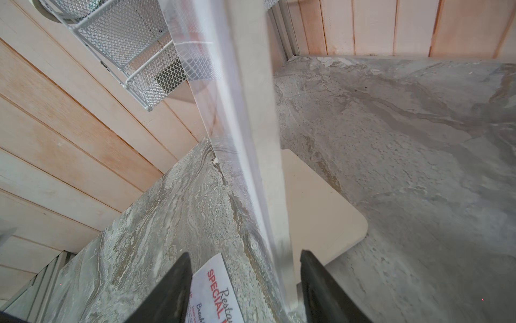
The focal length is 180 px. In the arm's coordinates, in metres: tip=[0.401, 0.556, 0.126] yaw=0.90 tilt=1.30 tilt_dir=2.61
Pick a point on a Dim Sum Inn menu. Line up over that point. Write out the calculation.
Dim Sum Inn menu: at (212, 304)
Going straight down, the gripper lands at: (303, 301)
Error right in the picture ~ -0.097 m
Error up in the picture ~ 0.005 m
Picture right, in the arm's axes = (cos(yaw), sin(yaw)) = (cos(0.90), sin(0.90)) = (0.622, 0.783)
Picture up, in the arm's axes = (-sin(yaw), cos(yaw)) = (-0.783, 0.622)
Move = error right * picture right + error up * picture up = -0.097 * (0.622, 0.783) + 0.005 * (-0.783, 0.622) = (-0.064, -0.073) m
New position = tip + move = (0.401, 0.556) + (-0.064, -0.073) = (0.337, 0.483) m
Distance to move = sqrt((-0.064)**2 + (-0.073)**2) = 0.097 m
Lined up already (within 0.02 m)? 0.097 >= 0.02, so no
